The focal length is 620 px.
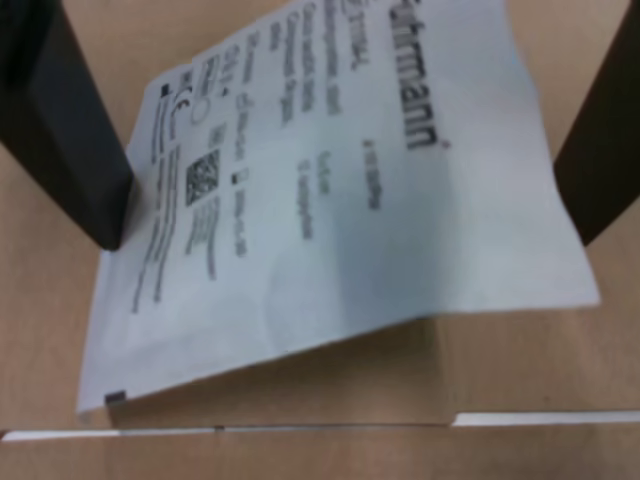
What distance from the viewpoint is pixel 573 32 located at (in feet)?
0.53

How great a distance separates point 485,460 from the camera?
10.8 centimetres

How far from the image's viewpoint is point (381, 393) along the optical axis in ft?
0.37

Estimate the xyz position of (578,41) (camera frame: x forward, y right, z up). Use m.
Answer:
(0.160, 0.066, 0.051)

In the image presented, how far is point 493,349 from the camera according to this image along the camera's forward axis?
11.8cm

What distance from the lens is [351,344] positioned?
118 millimetres

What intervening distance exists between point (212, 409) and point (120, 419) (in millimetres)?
16

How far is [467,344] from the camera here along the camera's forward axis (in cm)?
11.9

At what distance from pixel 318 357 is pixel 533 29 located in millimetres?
105

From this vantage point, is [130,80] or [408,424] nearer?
[408,424]

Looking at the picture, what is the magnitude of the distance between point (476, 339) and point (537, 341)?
12 mm

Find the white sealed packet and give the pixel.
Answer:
(340, 191)

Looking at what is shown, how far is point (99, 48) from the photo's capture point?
0.512ft

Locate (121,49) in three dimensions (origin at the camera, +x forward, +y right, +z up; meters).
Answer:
(0.157, -0.051, 0.048)

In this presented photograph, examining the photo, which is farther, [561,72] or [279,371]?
[561,72]

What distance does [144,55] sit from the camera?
156mm

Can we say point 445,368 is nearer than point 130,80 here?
Yes
